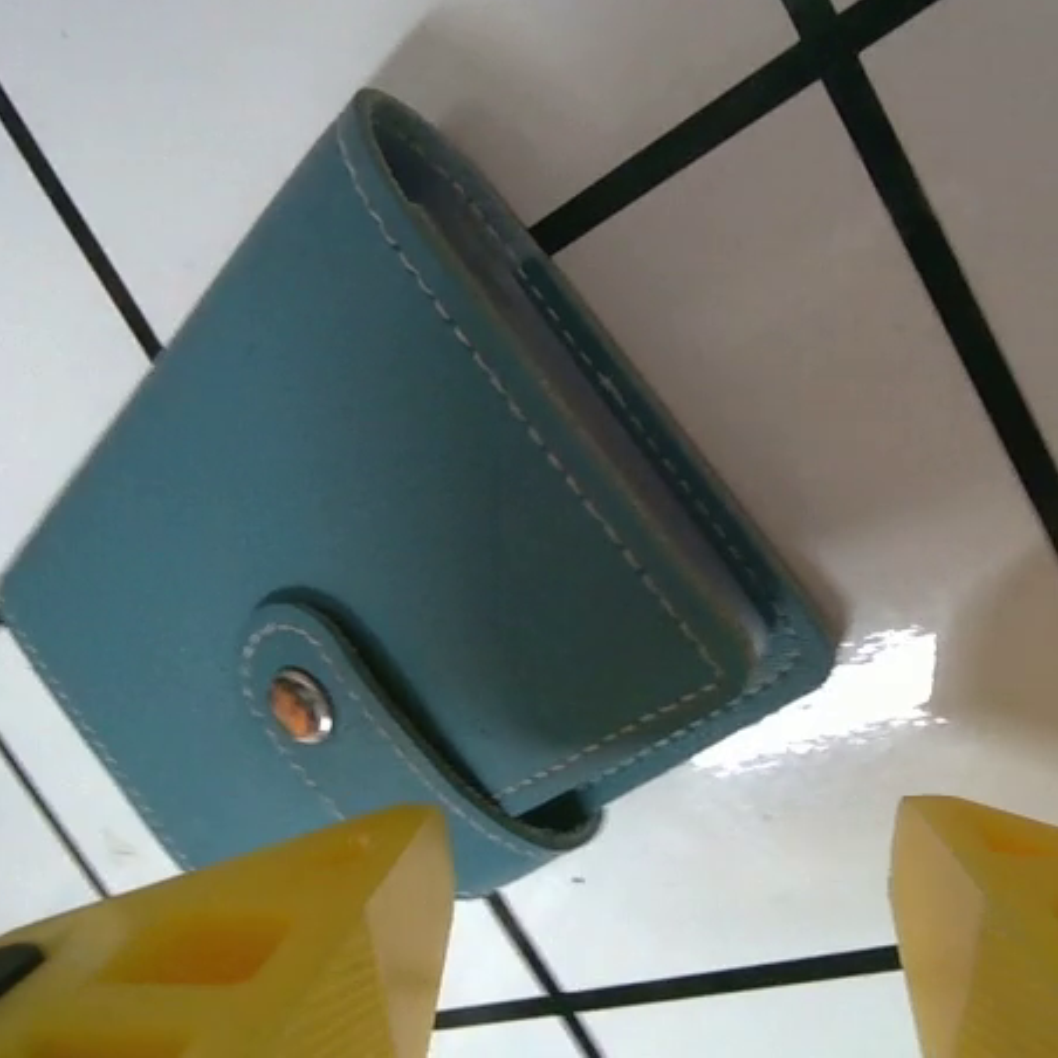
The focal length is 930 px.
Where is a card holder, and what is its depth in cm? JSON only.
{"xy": [392, 520], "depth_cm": 10.2}
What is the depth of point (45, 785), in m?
0.18
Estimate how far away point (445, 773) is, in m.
0.11
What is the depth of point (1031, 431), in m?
0.09
